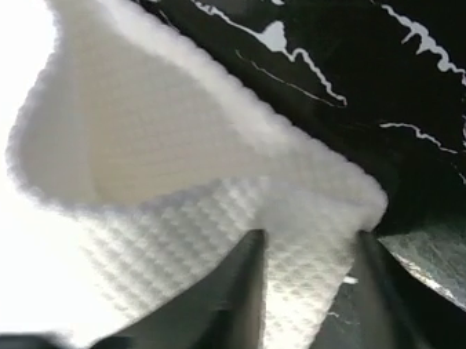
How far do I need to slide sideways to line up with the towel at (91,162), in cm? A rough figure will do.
6 to the left
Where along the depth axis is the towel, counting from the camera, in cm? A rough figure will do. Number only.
15
